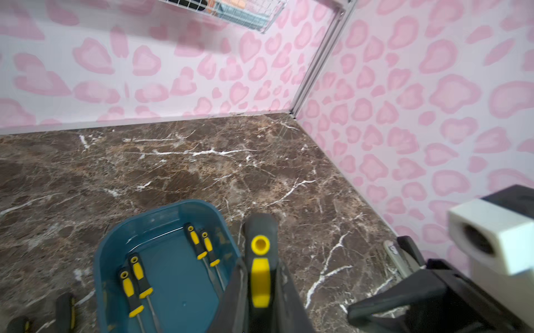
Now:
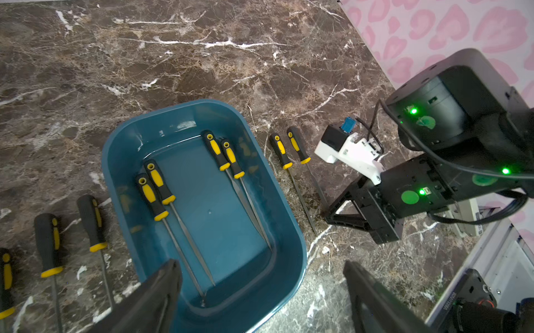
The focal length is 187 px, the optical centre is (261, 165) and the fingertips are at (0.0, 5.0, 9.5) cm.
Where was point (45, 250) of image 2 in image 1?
out of view
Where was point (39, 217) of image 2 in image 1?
[13, 321]
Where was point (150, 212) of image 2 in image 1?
[126, 308]
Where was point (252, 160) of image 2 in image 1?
[226, 248]
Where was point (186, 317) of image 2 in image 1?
out of view
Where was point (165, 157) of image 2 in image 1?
[148, 250]
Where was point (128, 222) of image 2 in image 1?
[107, 319]
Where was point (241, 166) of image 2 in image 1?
[217, 254]
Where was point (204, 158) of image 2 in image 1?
[184, 248]
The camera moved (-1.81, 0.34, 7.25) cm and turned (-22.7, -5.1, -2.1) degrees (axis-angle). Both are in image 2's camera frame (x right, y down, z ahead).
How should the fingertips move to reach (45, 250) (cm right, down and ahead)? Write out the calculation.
In image 1: out of view, so can't triangulate
Depth by eye ≈ 19.4 cm
Right of the camera ≈ -22.5 cm
Down from the camera ≈ 8.3 cm
From the fingertips = (right, down, depth) − fingertips = (-22.5, 8.3, 19.4) − (0.0, 5.0, 9.5) = (-22.5, 3.3, 9.9) cm
Between the fingers? no
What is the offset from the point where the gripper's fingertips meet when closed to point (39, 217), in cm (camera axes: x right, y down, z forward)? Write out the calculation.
In image 1: (13, 321)
Lens distortion: small, but non-square pixels can throw off triangulation
Depth by eye ≈ 19.9 cm
Right of the camera ≈ -23.7 cm
Down from the camera ≈ 5.2 cm
From the fingertips = (right, down, depth) − fingertips = (-23.7, 5.2, 19.9) − (0.0, 5.0, 9.5) = (-23.7, 0.2, 10.4) cm
Between the fingers? no
